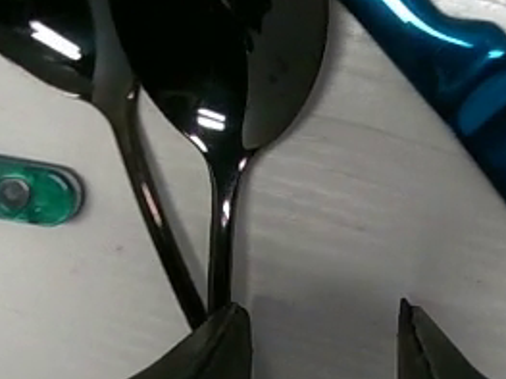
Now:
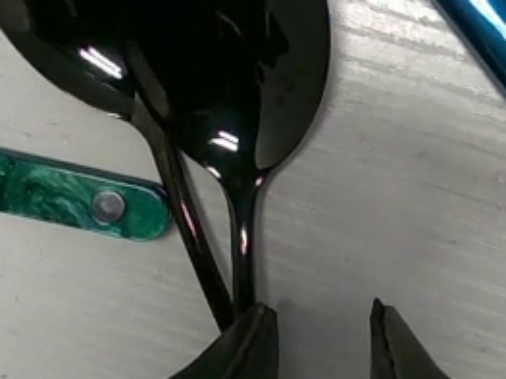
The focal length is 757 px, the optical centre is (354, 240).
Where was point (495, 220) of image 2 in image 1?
[402, 204]
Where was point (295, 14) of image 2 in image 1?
moved
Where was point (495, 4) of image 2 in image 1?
out of view
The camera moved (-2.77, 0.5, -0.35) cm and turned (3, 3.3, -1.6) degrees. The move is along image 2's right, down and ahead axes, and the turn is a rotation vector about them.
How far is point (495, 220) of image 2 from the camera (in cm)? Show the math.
Match in image 1: (402, 204)
Lens distortion: small
With the camera's turn undone = (402, 204) rotated by (-3, -3.3, 1.6) degrees = (359, 244)
Shift in x = 359 − 495 = -136 px
Pixels from centre = 359 − 354 = 5 px
Depth = (focal length × move right − pixels from centre × move ahead) / shift = (757 × (-2.77) − 5 × (-0.35)) / (-136) = (-2096.89 − (-1.75)) / (-136) = -2095.14 / (-136) = 15.4 cm
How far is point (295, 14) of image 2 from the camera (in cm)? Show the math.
Match in image 1: it moved, so can't triangulate
Estimated depth ≈ 12.9 cm
